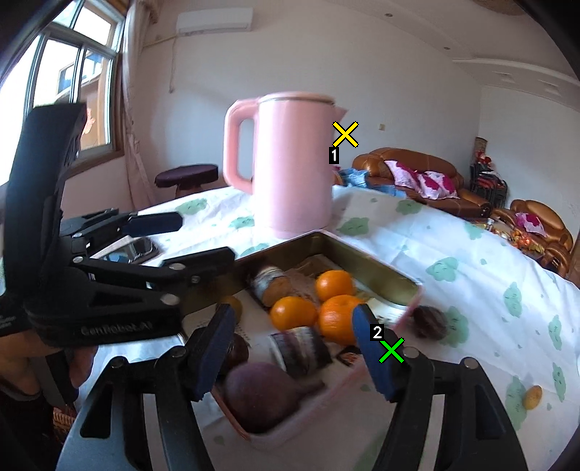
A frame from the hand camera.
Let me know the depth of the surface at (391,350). 75 millimetres
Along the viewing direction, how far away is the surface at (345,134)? 2375 millimetres
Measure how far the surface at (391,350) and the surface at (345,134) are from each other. 2767 millimetres
